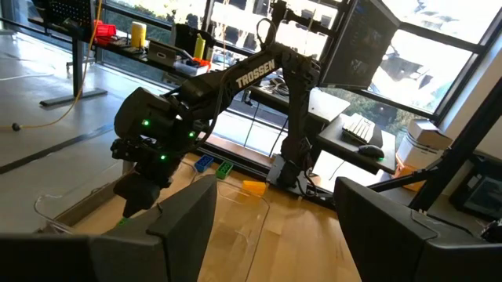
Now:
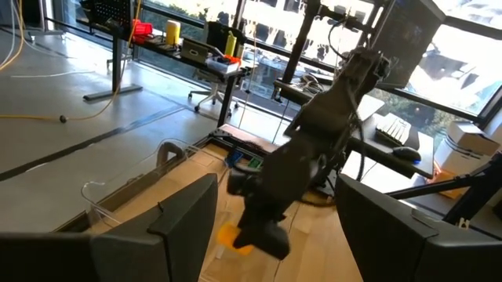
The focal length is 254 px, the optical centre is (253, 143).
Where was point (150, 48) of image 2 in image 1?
[114, 50]
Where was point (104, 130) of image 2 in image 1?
[65, 138]
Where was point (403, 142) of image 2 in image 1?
[368, 140]
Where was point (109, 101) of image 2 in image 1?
[70, 106]
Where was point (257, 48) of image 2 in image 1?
[227, 51]
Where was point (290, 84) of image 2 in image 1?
[260, 87]
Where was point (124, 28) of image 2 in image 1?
[84, 29]
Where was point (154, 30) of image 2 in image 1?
[118, 31]
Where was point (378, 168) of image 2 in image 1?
[346, 167]
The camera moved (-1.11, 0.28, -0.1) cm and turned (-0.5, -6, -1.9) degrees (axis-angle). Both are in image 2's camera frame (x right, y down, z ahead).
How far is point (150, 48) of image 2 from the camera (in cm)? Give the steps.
Match in image 1: (114, 50)
Lens distortion: small
With the camera's turn undone = (114, 50) rotated by (0.5, 6, 1.9) degrees = (149, 48)
Disparity in x = 149 - 150 = -1 px, too small to triangulate
Estimated depth ≈ 216.1 cm
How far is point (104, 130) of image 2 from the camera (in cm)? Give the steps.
Match in image 1: (65, 138)
Lens distortion: small
With the camera's turn undone = (65, 138) rotated by (0.5, 6, 1.9) degrees = (104, 131)
Disparity in y = 131 - 130 = 1 px, too small to triangulate
Estimated depth ≈ 230.1 cm
